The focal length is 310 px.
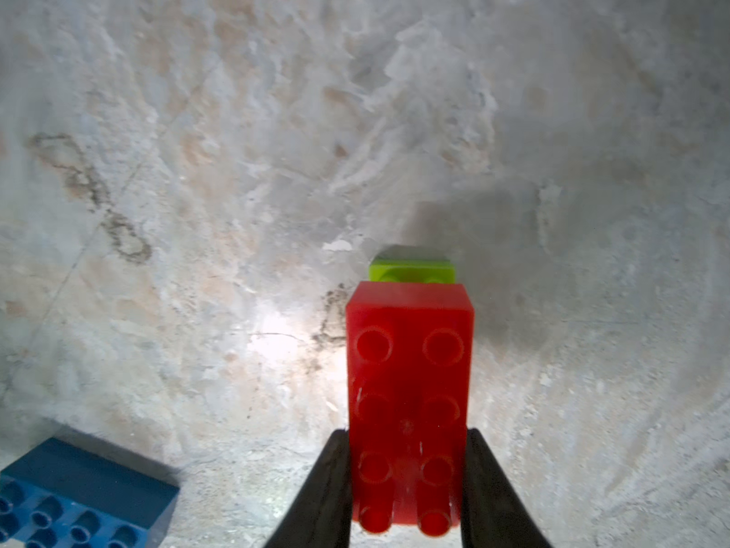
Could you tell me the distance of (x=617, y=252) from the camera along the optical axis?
4.22 inches

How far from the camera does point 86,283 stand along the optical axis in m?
0.14

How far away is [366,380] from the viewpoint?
78mm

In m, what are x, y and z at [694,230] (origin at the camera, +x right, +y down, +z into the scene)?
(0.123, -0.015, 0.102)

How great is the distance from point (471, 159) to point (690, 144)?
7.7cm

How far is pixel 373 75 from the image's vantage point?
106 mm

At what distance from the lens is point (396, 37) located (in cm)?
10.2

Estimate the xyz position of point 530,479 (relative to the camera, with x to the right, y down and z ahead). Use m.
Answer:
(0.076, 0.088, 0.134)

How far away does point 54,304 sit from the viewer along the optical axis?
140 millimetres

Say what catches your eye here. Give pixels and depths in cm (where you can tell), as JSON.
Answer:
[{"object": "lime green brick", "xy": [412, 271]}, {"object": "red brick", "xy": [408, 371], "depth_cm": 7.6}]

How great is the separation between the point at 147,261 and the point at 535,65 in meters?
0.16

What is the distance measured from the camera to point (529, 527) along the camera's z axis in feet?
0.19

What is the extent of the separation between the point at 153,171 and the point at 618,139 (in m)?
0.17

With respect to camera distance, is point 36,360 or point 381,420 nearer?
point 381,420

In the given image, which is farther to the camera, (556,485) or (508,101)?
(556,485)

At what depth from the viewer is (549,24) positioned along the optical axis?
0.312ft

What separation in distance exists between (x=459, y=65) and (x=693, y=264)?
0.369 feet

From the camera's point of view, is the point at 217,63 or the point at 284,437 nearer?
the point at 217,63
